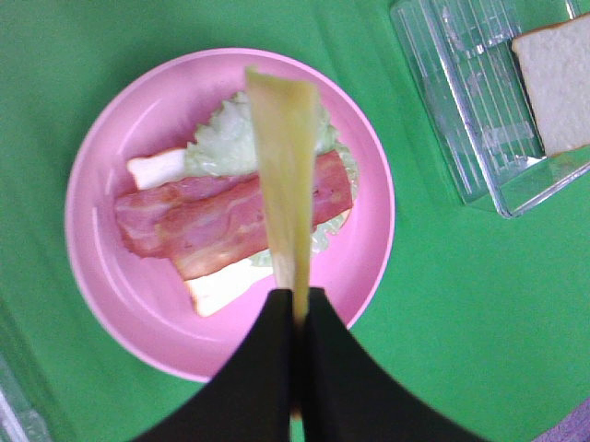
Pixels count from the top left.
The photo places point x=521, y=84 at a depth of 39.7 cm.
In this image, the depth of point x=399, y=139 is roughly 35.8 cm.
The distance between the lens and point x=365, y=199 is 33.0 cm.
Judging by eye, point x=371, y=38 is 34.7 cm from the camera.
